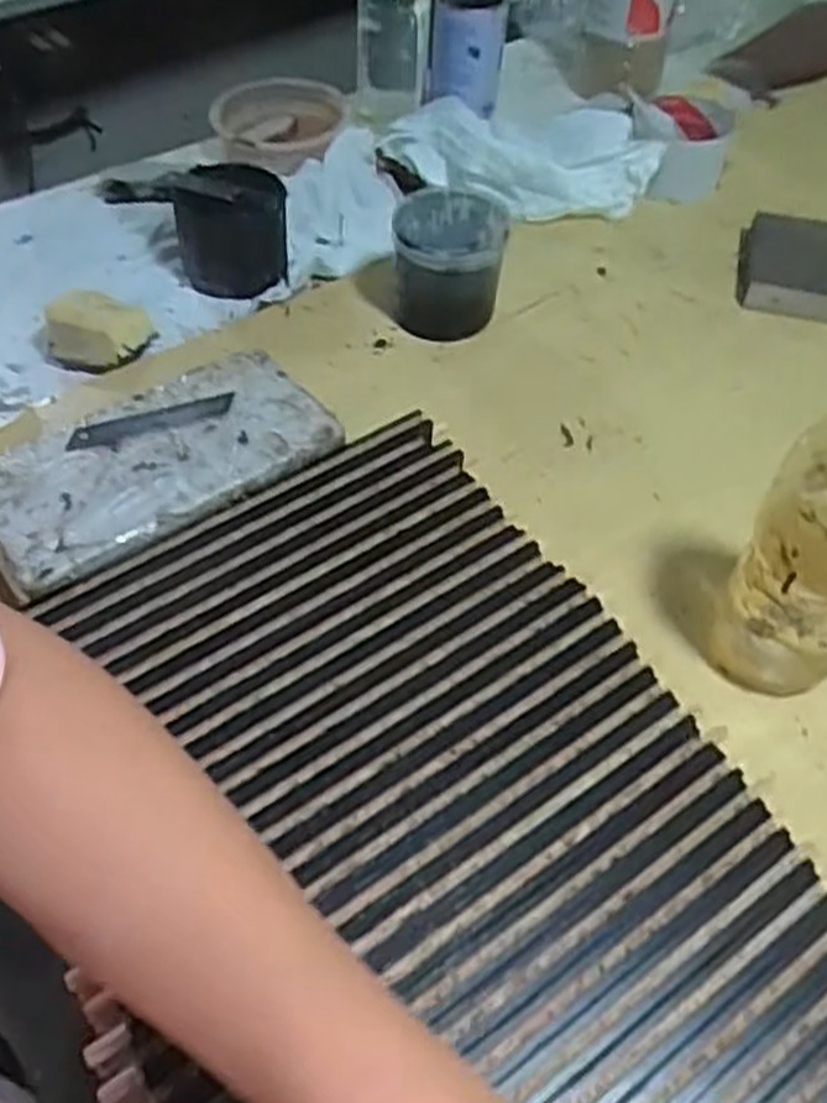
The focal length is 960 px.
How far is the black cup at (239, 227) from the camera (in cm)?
76.3
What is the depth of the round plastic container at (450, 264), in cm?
71.8
